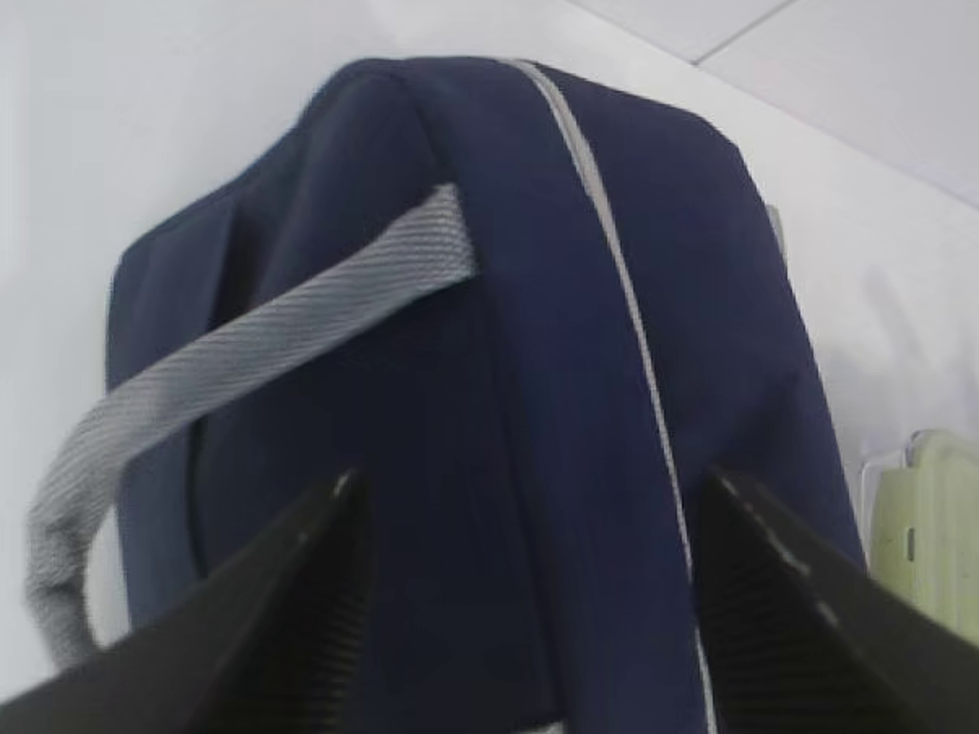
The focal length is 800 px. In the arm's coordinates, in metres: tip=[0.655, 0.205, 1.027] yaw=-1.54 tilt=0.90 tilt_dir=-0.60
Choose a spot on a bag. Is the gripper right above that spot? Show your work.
Bag: at (492, 291)
Spot straight below the gripper: (403, 558)
Gap right in the image ≈ 0.003 m
Gap up in the image ≈ 0.048 m
Image right, in the arm's axes = (cos(yaw), sin(yaw)) = (cos(-1.54), sin(-1.54)) = (0.031, -1.000)
Image up, in the arm's axes = (-sin(yaw), cos(yaw)) = (1.000, 0.031)
Move = gap right × image right + gap up × image up = 0.003 × (0.031, -1.000) + 0.048 × (1.000, 0.031) = (0.048, -0.002) m
Goal = tip + move = (0.655, 0.205) + (0.048, -0.002) = (0.703, 0.203) m
Distance to move = √(0.048² + (-0.002)²) = 0.048 m
Lined up (within 0.02 m)? 0.048 ≥ 0.02, so no
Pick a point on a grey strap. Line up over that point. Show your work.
Grey strap: at (419, 255)
Spot straight below the gripper: (403, 558)
Gap right in the image ≈ -0.006 m, after correcting for the viewing angle (in raw pixels, the point is right of the landing spot)
Gap up in the image ≈ 0.057 m
Image right, in the arm's axes = (cos(yaw), sin(yaw)) = (cos(-1.54), sin(-1.54)) = (0.031, -1.000)
Image up, in the arm's axes = (-sin(yaw), cos(yaw)) = (1.000, 0.031)
Move = gap right × image right + gap up × image up = -0.006 × (0.031, -1.000) + 0.057 × (1.000, 0.031) = (0.057, 0.008) m
Goal = tip + move = (0.655, 0.205) + (0.057, 0.008) = (0.712, 0.213) m
Distance to move = √(0.057² + 0.008²) = 0.058 m
Lined up before the move (within 0.02 m)? 0.058 ≥ 0.02, so no
